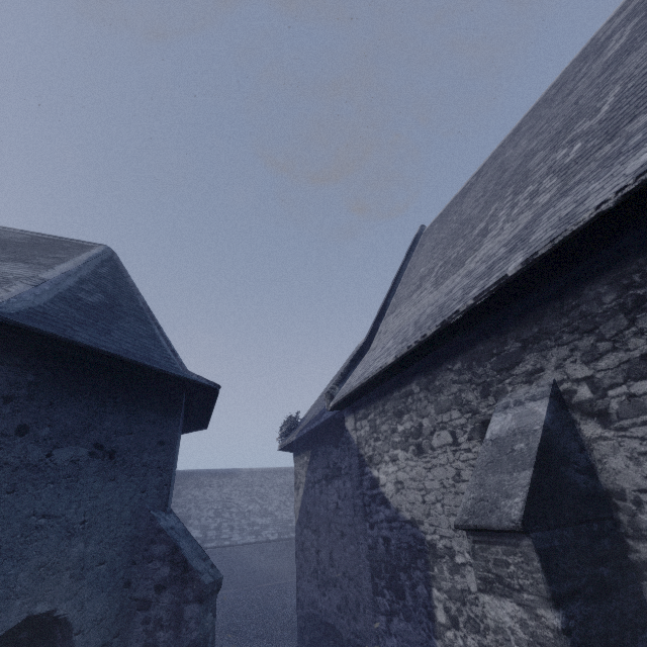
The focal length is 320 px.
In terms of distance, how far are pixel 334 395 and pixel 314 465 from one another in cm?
409

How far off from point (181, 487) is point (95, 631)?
30144 millimetres

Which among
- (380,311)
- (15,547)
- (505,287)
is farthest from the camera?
(380,311)

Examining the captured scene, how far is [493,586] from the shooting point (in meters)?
2.46

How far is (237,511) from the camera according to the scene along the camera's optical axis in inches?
1144

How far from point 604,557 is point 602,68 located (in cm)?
707

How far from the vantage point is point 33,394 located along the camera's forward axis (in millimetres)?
4496

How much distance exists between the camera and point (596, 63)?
224 inches

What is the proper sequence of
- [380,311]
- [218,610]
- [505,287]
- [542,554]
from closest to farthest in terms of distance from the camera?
1. [542,554]
2. [505,287]
3. [380,311]
4. [218,610]

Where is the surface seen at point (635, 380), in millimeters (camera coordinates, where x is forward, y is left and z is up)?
(2594, -2501, -458)

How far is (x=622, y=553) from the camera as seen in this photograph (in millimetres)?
2494

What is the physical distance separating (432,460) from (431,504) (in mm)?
590

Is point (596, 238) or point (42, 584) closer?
point (596, 238)

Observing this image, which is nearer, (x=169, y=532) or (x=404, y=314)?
(x=169, y=532)

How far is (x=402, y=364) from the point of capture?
17.0ft

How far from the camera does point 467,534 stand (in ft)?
9.05

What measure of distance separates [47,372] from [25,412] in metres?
0.60

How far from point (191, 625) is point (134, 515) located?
177cm

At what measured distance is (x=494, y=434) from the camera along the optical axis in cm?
327

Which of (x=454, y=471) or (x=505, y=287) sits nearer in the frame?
(x=505, y=287)

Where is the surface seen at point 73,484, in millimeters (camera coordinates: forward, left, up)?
(4590, 3550, -2288)

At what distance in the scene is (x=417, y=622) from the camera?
4.48m

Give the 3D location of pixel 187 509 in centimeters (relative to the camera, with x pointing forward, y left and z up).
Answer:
(2817, 1184, -1615)
